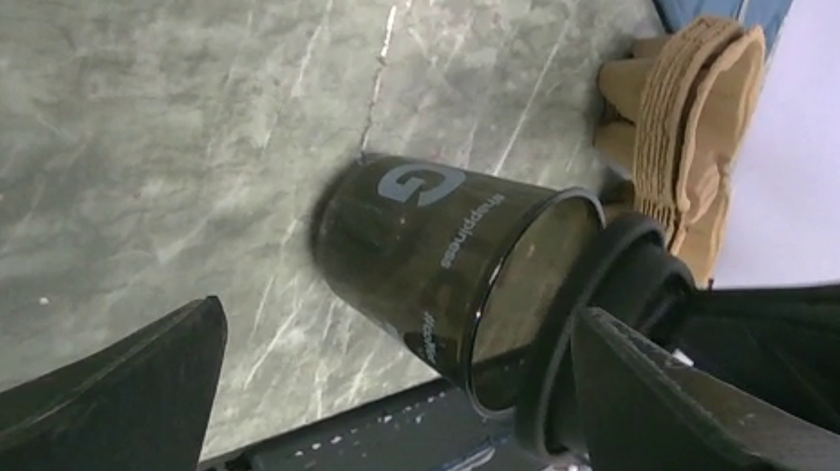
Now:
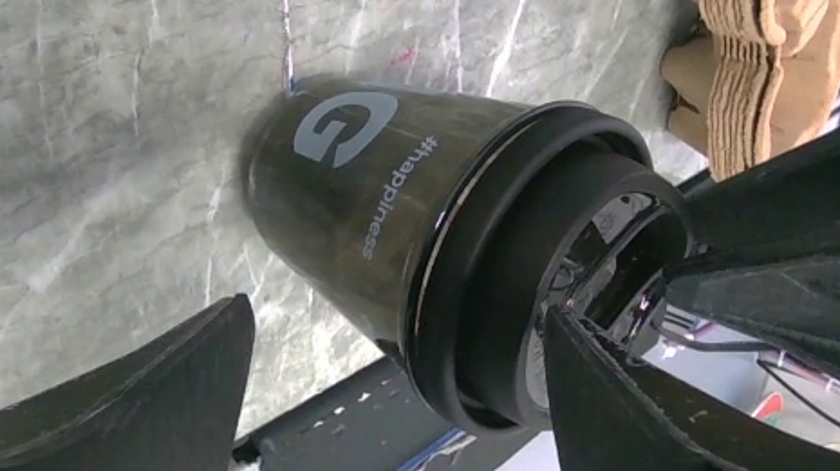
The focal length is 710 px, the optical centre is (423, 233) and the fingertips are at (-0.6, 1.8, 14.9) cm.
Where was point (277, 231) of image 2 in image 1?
[336, 262]
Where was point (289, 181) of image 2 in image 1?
[372, 216]
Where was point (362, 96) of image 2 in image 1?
[429, 167]
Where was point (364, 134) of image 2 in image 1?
[442, 188]
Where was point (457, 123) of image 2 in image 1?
[513, 191]
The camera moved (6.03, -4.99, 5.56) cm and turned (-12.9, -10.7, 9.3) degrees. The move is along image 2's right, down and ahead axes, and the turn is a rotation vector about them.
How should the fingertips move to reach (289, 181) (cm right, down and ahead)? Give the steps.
In image 1: (372, 216)
Lens distortion: small
With the camera's turn undone = (372, 216) rotated by (12.9, 10.7, -9.3) degrees = (490, 50)
Parallax in x = 490 − 289 = 201 px
Pixels from centre = 490 − 423 = 67 px
Depth = (focal length × move right − pixels from centre × move ahead) ÷ parallax = (710 × 6.03 − 67 × 5.56) ÷ 201 = (4281.3 − 372.52) ÷ 201 = 3908.78 ÷ 201 = 19.4 cm
Right of the camera = (x − centre x) × depth ÷ focal length = (289 − 423) × 19.4 ÷ 710 = -3.7 cm
Down from the camera = (y − centre y) × depth ÷ focal length = (181 − 233) × 19.4 ÷ 710 = -1.4 cm
Offset = (right, down, depth) − fingertips = (-3.7, -1.4, 19.4) − (-0.6, 1.8, 14.9) = (-3.1, -3.2, 4.5) cm
Between the fingers? no
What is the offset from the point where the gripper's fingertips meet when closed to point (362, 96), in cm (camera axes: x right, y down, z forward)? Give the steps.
In image 1: (429, 167)
Lens distortion: small
With the camera's turn undone = (429, 167) rotated by (12.9, 10.7, -9.3) degrees = (542, -15)
Parallax in x = 542 − 362 = 180 px
Pixels from centre = 542 − 423 = 119 px
Depth = (focal length × move right − pixels from centre × move ahead) ÷ parallax = (710 × 6.03 − 119 × 5.56) ÷ 180 = (4281.3 − 661.64) ÷ 180 = 3619.66 ÷ 180 = 20.1 cm
Right of the camera = (x − centre x) × depth ÷ focal length = (362 − 423) × 20.1 ÷ 710 = -1.7 cm
Down from the camera = (y − centre y) × depth ÷ focal length = (96 − 233) × 20.1 ÷ 710 = -3.9 cm
Offset = (right, down, depth) − fingertips = (-1.7, -3.9, 20.1) − (-0.6, 1.8, 14.9) = (-1.1, -5.7, 5.2) cm
Between the fingers? no
